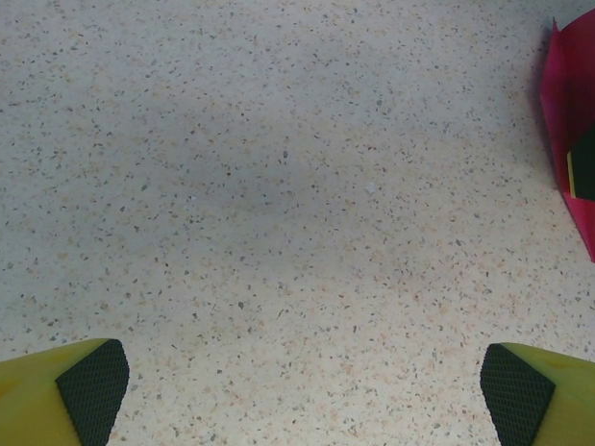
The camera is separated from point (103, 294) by 22.0 cm.
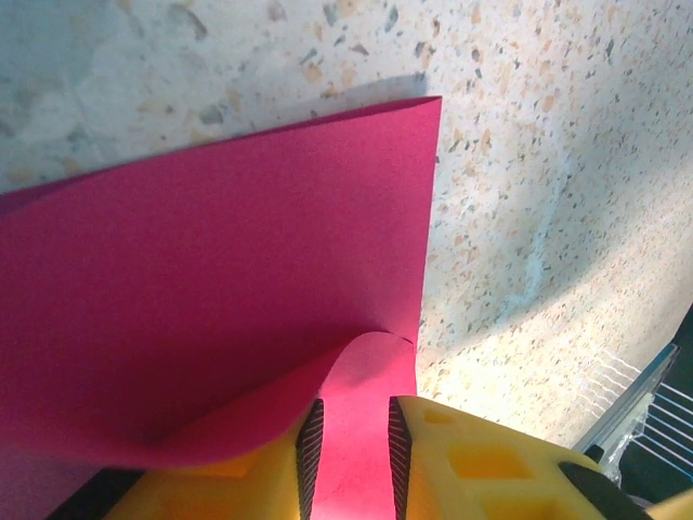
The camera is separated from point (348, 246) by 7.6 cm.
